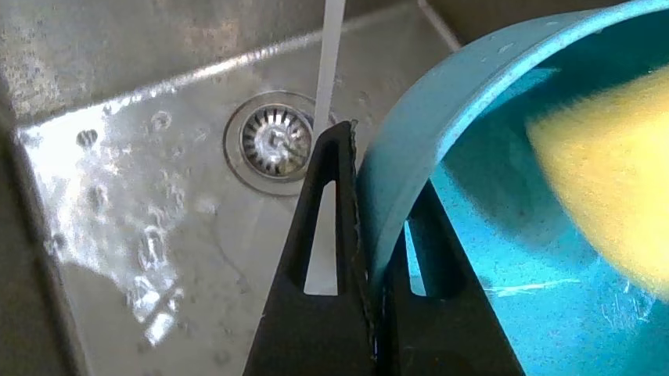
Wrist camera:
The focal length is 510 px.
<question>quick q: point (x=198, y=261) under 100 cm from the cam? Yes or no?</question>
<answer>yes</answer>
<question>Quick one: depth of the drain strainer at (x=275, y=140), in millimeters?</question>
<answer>490</answer>
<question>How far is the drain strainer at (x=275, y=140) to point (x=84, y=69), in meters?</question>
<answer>0.181</answer>
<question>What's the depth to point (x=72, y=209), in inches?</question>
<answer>16.9</answer>
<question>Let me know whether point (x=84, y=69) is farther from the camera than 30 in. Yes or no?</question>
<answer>no</answer>
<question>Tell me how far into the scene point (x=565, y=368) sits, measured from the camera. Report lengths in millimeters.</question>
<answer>172</answer>
